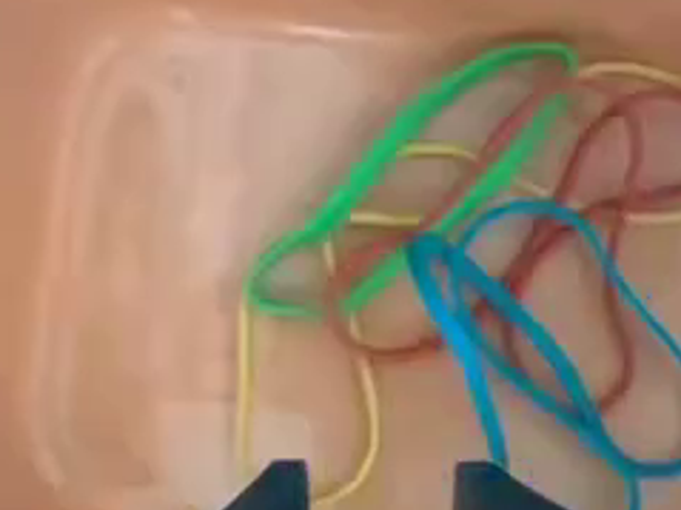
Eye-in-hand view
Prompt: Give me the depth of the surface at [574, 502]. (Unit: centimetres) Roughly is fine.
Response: Roughly 20 centimetres from the viewpoint.

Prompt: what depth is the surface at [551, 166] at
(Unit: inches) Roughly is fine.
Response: 8 inches.

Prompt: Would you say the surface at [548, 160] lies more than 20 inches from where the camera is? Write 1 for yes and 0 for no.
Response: 0

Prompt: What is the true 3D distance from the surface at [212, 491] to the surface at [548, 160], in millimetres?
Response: About 99 millimetres.

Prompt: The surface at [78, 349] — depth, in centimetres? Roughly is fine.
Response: Somewhere near 20 centimetres.

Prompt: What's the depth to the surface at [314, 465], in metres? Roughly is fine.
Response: The surface at [314, 465] sits about 0.20 metres away.

